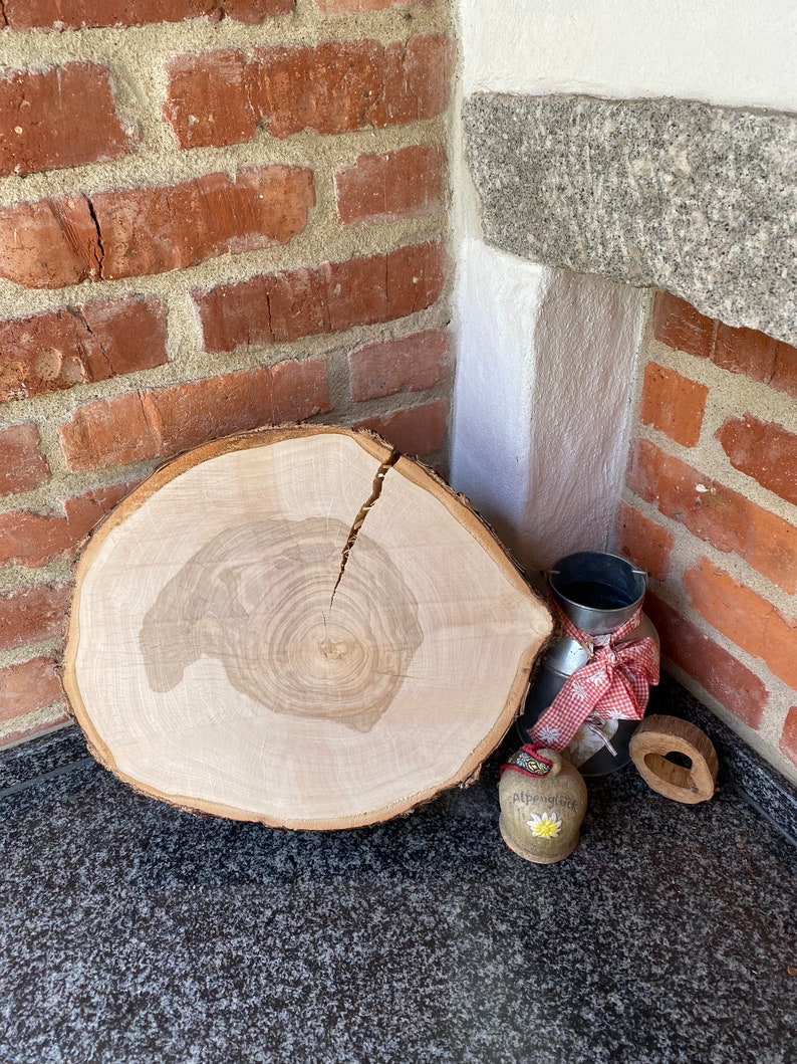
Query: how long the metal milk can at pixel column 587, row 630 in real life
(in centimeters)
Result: 19.1 cm
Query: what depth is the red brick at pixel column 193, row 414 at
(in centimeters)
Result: 95.8 cm
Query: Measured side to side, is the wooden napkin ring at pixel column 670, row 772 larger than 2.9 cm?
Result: Yes
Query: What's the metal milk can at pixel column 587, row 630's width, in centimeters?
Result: 9.6 cm
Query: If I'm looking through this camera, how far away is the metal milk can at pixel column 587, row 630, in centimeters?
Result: 97.1 cm
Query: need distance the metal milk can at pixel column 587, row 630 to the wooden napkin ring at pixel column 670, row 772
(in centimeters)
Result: 16.1 cm
